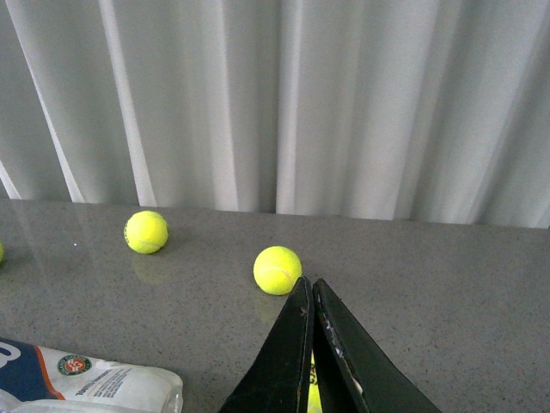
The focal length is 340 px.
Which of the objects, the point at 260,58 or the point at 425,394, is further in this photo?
the point at 260,58

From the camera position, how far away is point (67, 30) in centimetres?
54.1

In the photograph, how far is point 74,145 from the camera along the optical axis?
0.636 metres

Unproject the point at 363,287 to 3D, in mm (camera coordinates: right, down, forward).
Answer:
(131, 114, 506)

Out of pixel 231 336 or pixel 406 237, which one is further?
pixel 406 237

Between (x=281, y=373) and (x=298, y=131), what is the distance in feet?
1.804

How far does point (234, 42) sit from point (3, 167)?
0.522 meters

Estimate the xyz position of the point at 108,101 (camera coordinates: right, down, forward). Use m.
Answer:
(-0.299, -0.197, 0.610)

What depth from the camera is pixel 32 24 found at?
0.517 metres

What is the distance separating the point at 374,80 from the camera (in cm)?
55.2

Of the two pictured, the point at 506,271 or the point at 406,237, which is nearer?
the point at 506,271

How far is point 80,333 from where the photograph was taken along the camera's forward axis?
0.424 metres

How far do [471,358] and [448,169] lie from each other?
0.359 meters

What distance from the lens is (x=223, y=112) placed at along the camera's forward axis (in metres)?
0.579

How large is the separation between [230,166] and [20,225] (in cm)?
40.7

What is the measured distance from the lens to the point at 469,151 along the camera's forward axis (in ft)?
1.974

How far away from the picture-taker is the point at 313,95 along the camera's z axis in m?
0.562
